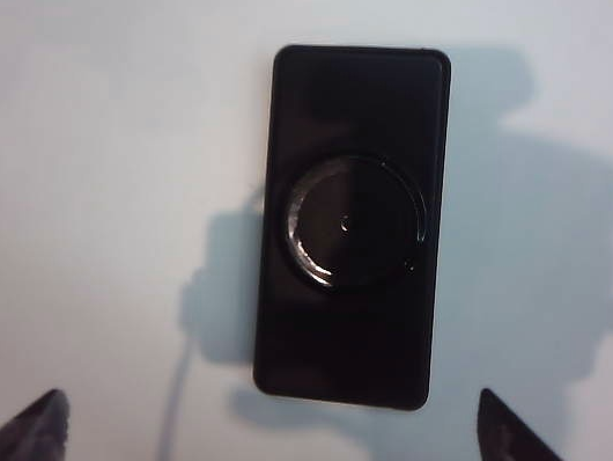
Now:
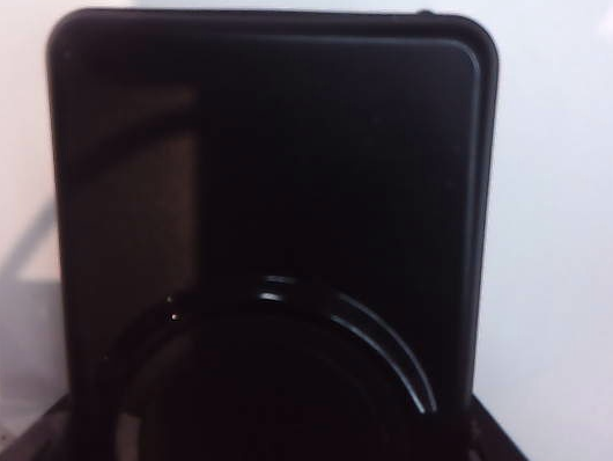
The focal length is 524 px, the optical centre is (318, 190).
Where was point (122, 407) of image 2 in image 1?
[287, 197]
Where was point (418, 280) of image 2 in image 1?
[403, 139]
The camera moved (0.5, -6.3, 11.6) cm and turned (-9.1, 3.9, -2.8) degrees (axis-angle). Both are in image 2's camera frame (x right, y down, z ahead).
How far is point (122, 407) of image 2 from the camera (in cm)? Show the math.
Match in image 1: (287, 197)
Lens distortion: small
Without the rotation = (287, 197) rotated by (9.1, -3.9, 2.8) degrees = (252, 111)
Parallax in y = 111 - 407 = -296 px
Pixels from centre = 111 - 190 = -79 px
Depth = (focal length * move down - pixels from centre * move ahead) / parallax = (524 * (-6.3) - (-79) * 11.6) / (-296) = (-3301.2 - (-916.4)) / (-296) = -2384.8 / (-296) = 8.1 cm
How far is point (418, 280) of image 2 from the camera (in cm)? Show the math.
Match in image 1: (403, 139)
Lens distortion: small
Without the rotation = (403, 139) rotated by (9.1, -3.9, 2.8) degrees = (373, 57)
Parallax in y = 57 - 280 = -223 px
Pixels from centre = 57 - 190 = -133 px
Depth = (focal length * move down - pixels from centre * move ahead) / parallax = (524 * (-6.3) - (-133) * 11.6) / (-223) = (-3301.2 - (-1542.8)) / (-223) = -1758.4 / (-223) = 7.9 cm
